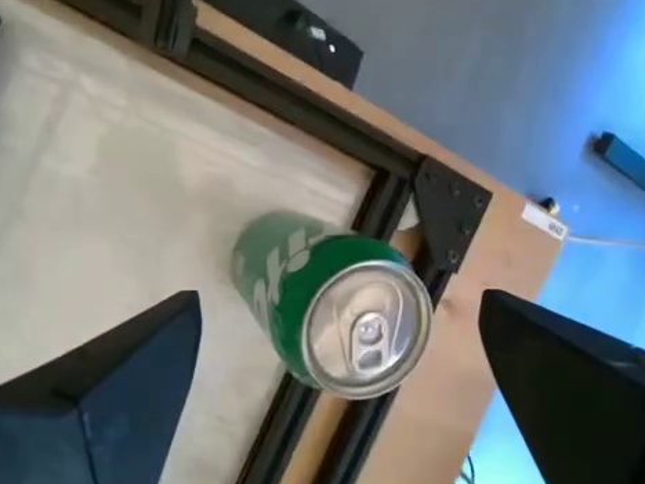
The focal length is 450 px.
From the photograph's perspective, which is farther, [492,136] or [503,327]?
[492,136]

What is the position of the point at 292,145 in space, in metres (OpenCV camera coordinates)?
(-0.019, -0.059, 0.271)

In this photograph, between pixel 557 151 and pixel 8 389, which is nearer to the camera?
pixel 8 389

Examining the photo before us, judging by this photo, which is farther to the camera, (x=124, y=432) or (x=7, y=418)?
(x=124, y=432)

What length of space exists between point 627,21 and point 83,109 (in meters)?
1.74

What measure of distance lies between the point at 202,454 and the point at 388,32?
1121 mm

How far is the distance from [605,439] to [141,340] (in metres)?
0.08

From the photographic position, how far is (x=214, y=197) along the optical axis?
25.9 centimetres

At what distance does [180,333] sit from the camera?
88 millimetres

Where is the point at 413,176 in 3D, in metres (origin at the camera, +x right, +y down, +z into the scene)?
(0.057, -0.041, 0.282)

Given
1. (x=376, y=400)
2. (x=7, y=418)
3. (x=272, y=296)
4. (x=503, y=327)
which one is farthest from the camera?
(x=376, y=400)

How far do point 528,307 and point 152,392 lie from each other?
77 millimetres

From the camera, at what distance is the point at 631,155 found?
1511 mm

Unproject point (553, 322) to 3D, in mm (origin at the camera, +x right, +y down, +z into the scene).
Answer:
(45, 16, 88)

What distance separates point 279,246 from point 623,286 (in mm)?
1786

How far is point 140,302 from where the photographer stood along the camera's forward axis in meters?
0.25

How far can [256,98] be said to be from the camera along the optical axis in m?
0.25

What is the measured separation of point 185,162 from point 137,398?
19.8cm

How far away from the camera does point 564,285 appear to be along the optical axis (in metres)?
1.50

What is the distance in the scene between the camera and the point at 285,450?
0.935 ft

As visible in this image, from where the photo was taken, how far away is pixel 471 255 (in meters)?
0.33

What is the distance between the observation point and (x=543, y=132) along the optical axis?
1.38 metres

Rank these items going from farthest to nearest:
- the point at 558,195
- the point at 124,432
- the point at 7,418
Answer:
the point at 558,195 > the point at 124,432 > the point at 7,418
